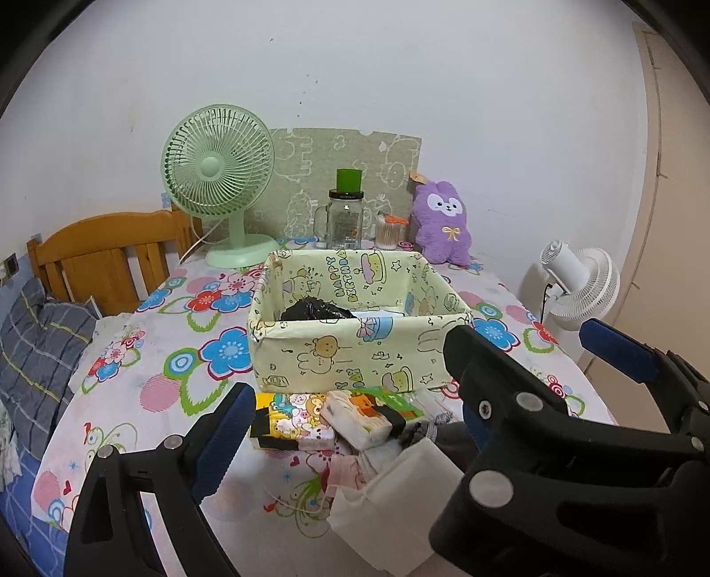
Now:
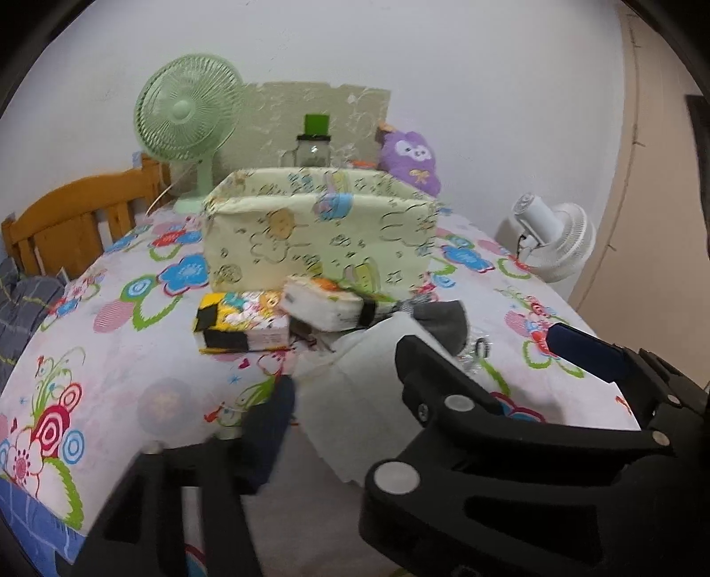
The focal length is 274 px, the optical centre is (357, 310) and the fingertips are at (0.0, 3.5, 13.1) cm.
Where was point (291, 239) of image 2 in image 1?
[335, 357]
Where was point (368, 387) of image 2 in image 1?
[399, 517]
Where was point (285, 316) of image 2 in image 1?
[330, 428]
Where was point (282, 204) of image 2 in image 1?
[327, 332]
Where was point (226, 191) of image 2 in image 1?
[266, 287]
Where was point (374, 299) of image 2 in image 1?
[404, 418]
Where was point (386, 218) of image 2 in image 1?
[424, 335]
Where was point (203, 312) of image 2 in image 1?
[256, 418]
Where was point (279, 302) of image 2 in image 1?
[323, 410]
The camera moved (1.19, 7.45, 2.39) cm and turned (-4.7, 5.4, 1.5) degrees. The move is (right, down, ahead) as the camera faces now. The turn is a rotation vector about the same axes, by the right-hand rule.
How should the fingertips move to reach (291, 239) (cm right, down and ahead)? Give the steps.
Same point in image 1: (335, 357)
Lens distortion: small
Corrected for the turn = (335, 357) rotated by (4.7, -5.4, -1.5) degrees = (310, 335)
Parallax in y = 335 - 239 = 96 px
Pixels from centre = 335 - 310 = 25 px
Depth = (focal length · move down - pixels from centre · move ahead) / parallax = (274 · 7.45 - 25 · 2.39) / 96 = (2041.3 - 59.75) / 96 = 1981.55 / 96 = 20.6 cm
Right of the camera ≈ -5.2 cm
Down from the camera ≈ -5.6 cm
Offset = (right, down, depth) - fingertips = (-5.2, -5.6, 20.6) - (0.0, 3.5, 13.1) = (-5.2, -9.1, 7.5) cm
Is that point where the fingertips would close? no
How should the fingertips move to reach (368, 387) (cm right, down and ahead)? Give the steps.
Same point in image 1: (399, 517)
Lens distortion: too large to triangulate
Estimated depth ≈ 12.9 cm
Right of the camera = (x - centre x) · depth / focal length = (368 - 357) · 12.9 / 274 = 0.5 cm
Down from the camera = (y - centre y) · depth / focal length = (387 - 310) · 12.9 / 274 = 3.6 cm
Offset = (right, down, depth) - fingertips = (0.5, 3.6, 12.9) - (0.0, 3.5, 13.1) = (0.5, 0.1, -0.2) cm
Is that point where the fingertips would close? yes
